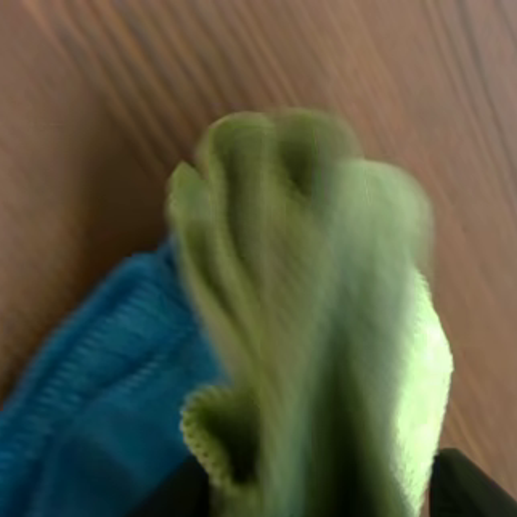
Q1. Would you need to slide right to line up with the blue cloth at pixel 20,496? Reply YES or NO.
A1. NO

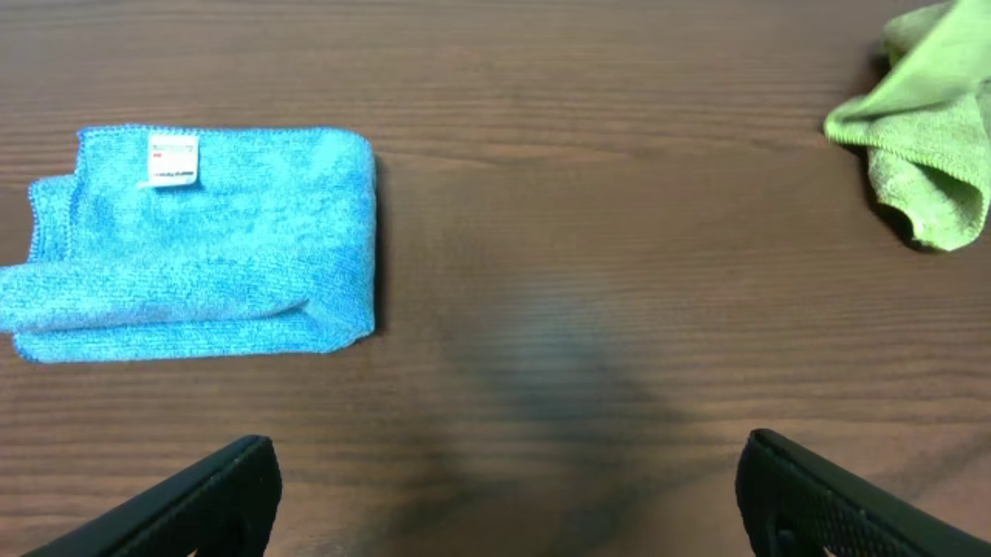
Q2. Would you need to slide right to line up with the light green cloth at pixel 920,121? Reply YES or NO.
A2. YES

